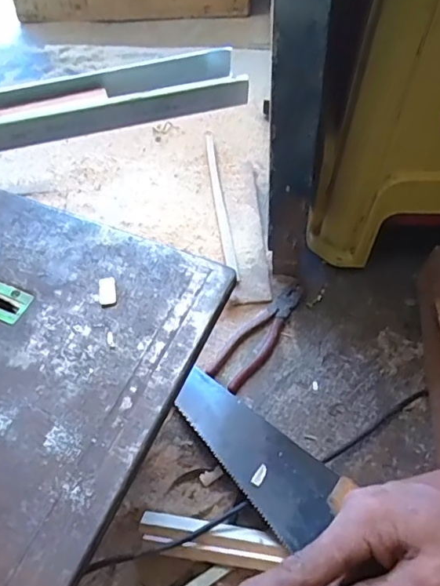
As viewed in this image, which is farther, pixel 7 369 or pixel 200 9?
pixel 200 9

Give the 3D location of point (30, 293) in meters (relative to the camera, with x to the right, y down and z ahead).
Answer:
(-0.168, 0.000, 0.449)

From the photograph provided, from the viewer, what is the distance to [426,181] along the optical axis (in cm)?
61.3

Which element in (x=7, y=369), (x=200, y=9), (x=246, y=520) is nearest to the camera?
(x=7, y=369)

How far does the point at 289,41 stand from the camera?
459mm

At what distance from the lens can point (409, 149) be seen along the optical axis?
1.940ft

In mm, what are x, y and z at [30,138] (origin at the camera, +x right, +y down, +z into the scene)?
(-213, -174, 556)

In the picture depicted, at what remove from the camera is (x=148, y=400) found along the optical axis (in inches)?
15.38

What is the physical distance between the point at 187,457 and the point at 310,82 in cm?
43.6

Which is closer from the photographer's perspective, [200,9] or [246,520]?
[246,520]

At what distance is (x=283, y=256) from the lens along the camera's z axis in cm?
70.2

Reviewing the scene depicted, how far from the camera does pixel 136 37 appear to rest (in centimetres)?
139.6

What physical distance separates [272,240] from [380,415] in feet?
0.850

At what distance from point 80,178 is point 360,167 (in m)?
0.473

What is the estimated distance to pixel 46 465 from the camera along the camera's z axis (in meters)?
0.365

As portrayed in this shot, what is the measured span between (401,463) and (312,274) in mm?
272

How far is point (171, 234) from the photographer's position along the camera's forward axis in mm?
773

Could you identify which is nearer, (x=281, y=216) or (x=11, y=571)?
(x=11, y=571)

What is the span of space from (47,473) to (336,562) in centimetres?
20.3

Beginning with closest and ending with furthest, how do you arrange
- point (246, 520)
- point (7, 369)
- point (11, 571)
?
point (11, 571) → point (7, 369) → point (246, 520)

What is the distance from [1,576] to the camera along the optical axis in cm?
32.9

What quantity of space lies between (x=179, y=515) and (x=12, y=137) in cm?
45.1

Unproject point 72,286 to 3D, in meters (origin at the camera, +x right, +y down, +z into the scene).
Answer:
(-0.132, -0.006, 0.452)
